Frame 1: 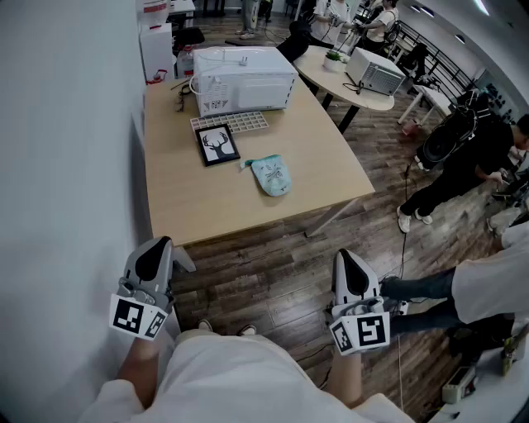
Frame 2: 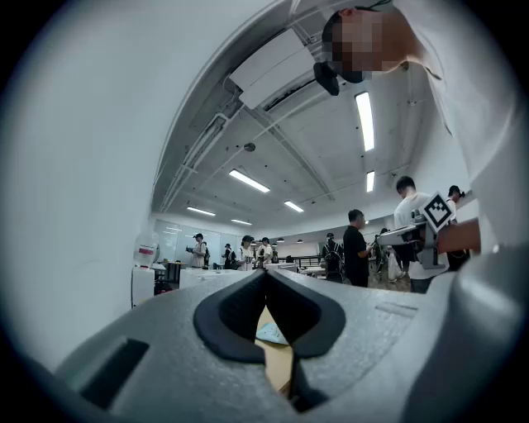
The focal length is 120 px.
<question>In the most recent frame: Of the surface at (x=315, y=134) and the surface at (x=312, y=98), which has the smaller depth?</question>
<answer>surface at (x=312, y=98)</answer>
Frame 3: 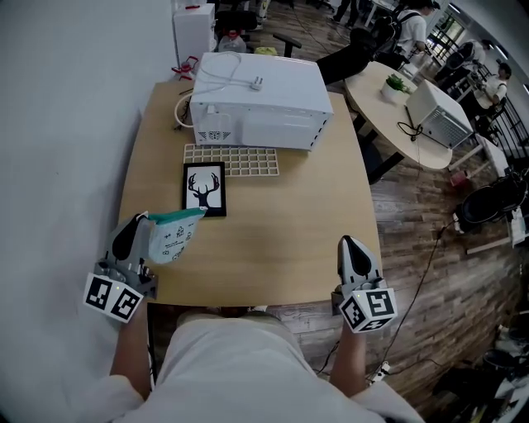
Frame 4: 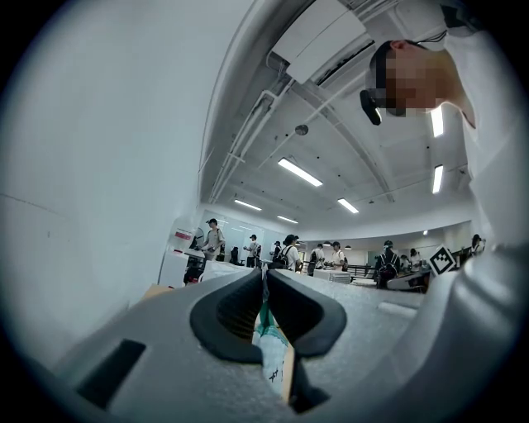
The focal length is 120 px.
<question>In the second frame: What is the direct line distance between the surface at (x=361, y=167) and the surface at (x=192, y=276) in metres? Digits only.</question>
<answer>4.68</answer>
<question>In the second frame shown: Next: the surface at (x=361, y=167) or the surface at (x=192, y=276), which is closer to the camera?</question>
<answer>surface at (x=192, y=276)</answer>
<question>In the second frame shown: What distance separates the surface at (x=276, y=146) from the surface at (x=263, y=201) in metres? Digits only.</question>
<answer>3.40</answer>
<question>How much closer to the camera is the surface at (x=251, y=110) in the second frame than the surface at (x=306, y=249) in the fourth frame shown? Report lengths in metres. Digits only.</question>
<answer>3.55</answer>
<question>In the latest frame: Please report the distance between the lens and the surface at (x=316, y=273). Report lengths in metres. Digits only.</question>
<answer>1.33</answer>
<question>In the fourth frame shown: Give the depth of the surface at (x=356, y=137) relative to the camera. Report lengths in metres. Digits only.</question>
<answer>1.92</answer>
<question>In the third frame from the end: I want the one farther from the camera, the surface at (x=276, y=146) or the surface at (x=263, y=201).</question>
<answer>surface at (x=263, y=201)</answer>
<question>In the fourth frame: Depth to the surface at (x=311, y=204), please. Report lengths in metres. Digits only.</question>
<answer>5.74</answer>
